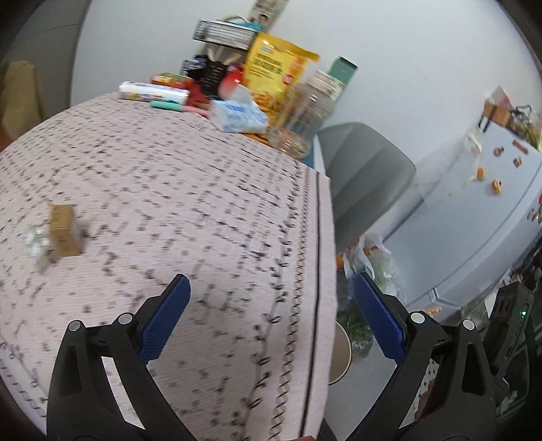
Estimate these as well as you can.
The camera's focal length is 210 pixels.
- Now find how far the worktop at [190, 189] is from the yellow snack bag at [274, 73].
- Looks like 486 millimetres.
- What's the distance from my viewpoint to the blue tissue pack at [238, 115]?
- Roughly 438 millimetres.
- How far do you reckon the blue tissue pack at [238, 115] is from the spot at pixel [432, 154]?
- The distance is about 979 millimetres.
- distance from camera to the yellow snack bag at [274, 73]?
- It's 525 millimetres away.
- Guess how far the spot at pixel [146, 167] is from the lens.
- It's about 270 millimetres away.
- i need the depth for the spot at pixel [283, 150]
- It's 503 millimetres away.
- Can you measure the spot at pixel [104, 183] to the spot at pixel [274, 134]?
- The distance is about 400 millimetres.
